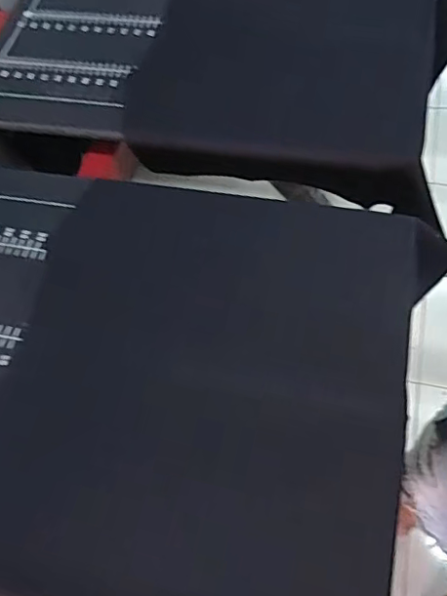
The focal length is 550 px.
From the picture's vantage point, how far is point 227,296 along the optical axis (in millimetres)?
578

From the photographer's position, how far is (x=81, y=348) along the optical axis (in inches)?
21.28

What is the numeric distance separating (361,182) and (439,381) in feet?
2.559

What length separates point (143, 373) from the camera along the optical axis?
513 mm

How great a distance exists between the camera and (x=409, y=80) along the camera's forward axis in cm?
90.5

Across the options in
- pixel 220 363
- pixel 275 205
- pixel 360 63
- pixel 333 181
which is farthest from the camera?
pixel 360 63

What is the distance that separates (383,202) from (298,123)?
37.2 cm

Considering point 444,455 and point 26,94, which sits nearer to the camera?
point 444,455

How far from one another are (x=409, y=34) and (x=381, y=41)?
4.5 centimetres

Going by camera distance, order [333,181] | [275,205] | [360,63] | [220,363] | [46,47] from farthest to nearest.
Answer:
[360,63] → [46,47] → [333,181] → [275,205] → [220,363]

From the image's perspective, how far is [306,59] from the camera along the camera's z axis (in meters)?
0.890

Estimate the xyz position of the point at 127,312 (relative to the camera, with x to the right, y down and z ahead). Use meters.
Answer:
(-0.095, 0.013, 0.557)

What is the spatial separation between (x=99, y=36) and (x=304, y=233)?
16.71 inches

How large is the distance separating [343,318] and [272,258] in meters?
0.097

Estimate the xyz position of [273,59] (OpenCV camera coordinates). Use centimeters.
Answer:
(8.6, -40.2, 89.0)

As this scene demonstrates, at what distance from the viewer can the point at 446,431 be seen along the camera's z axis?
616 millimetres

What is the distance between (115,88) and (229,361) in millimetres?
395

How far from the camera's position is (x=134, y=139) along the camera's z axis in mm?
641

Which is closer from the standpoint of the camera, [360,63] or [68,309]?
[68,309]

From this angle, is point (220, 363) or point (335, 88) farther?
point (335, 88)

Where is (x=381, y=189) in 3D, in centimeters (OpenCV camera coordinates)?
(18.9, -13.0, 63.7)

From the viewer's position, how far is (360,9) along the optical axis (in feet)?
2.690

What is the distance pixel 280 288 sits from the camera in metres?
0.575
